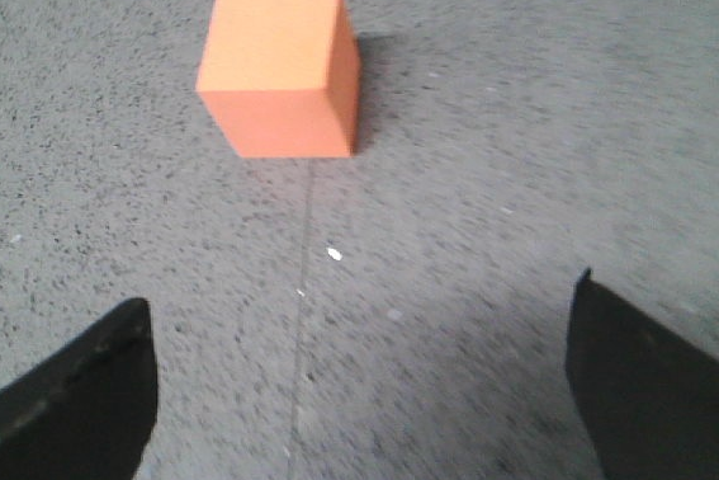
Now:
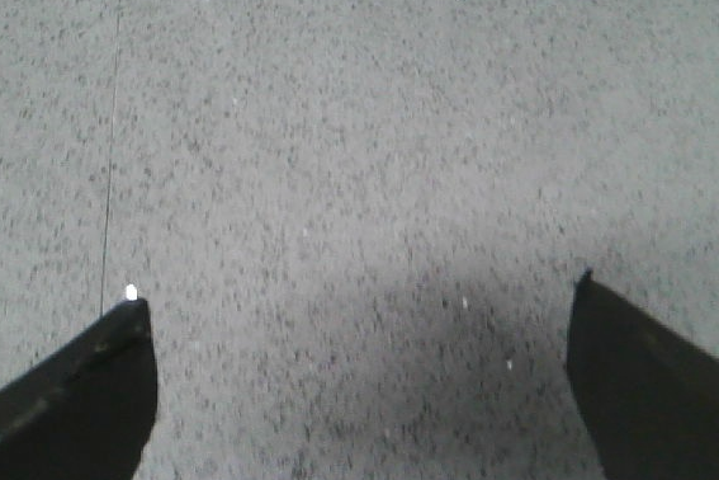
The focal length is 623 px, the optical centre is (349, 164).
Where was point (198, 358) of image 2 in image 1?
[394, 318]
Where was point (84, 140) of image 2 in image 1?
hidden
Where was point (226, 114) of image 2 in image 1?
[425, 88]
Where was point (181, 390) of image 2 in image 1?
[378, 346]
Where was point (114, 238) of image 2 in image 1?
[317, 195]
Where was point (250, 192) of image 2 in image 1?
[448, 164]
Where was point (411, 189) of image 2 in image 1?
[621, 175]
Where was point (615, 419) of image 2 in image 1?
on the gripper
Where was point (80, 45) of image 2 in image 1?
hidden
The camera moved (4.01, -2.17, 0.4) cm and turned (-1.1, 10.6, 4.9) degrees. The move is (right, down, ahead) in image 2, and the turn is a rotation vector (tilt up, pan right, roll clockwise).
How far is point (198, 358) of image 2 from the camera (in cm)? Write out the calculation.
Match in image 1: (394, 318)
Lens distortion: small
With the camera's turn undone = (394, 318) rotated by (1.1, -10.6, -4.9) degrees = (291, 306)
Shift in x = 291 - 198 = 93 px
Pixels from centre = 291 - 349 = -58 px
Depth = (focal length · move right - pixels from centre · move ahead) / shift = (623 · 4.01 - (-58) · 0.4) / 93 = (2498.23 - (-23.2)) / 93 = 2521.43 / 93 = 27.1 cm
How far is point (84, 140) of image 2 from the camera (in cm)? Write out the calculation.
Match in image 1: hidden, so can't triangulate
Estimated depth ≈ 32.6 cm
